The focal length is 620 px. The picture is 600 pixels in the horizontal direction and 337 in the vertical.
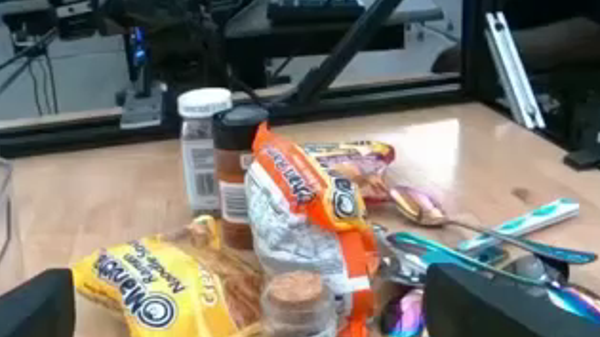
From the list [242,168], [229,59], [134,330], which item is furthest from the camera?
[229,59]

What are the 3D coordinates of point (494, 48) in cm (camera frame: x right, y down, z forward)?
(21.8, -13.8, 76.4)

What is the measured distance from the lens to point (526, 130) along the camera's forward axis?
703 millimetres

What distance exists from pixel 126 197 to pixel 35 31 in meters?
0.662

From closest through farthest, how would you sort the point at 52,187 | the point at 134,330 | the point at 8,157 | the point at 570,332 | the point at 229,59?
the point at 570,332 < the point at 134,330 < the point at 52,187 < the point at 8,157 < the point at 229,59

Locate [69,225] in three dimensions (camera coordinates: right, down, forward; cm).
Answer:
(-21.1, 5.2, 53.8)

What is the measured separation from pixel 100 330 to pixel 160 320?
8.6 centimetres

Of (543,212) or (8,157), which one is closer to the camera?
(543,212)

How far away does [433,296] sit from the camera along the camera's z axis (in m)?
0.109

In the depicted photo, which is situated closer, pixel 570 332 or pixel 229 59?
pixel 570 332

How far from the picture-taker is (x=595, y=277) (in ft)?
1.439

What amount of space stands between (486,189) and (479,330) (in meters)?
0.494

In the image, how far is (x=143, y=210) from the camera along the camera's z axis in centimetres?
56.1

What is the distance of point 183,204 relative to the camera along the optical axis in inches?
22.31

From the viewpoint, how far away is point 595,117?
2.742 ft

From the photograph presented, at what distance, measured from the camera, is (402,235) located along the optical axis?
47.2cm

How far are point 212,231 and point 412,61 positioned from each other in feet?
1.854

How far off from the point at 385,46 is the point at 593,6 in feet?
0.894

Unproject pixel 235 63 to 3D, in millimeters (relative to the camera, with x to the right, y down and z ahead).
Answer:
(-115, -180, 1064)

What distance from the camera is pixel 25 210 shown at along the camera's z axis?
57.2cm

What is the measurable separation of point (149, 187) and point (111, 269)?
247 millimetres

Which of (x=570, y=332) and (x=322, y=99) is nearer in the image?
(x=570, y=332)

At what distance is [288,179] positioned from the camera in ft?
1.281
